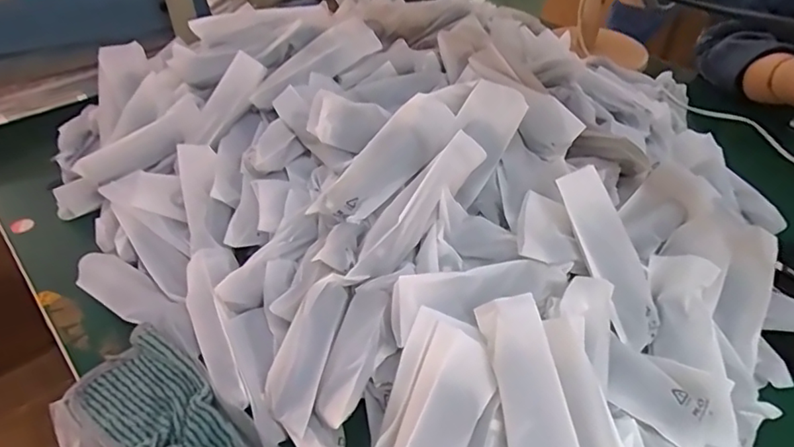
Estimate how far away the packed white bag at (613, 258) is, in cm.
43.2
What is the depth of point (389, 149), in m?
0.46
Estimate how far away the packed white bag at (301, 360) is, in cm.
42.2
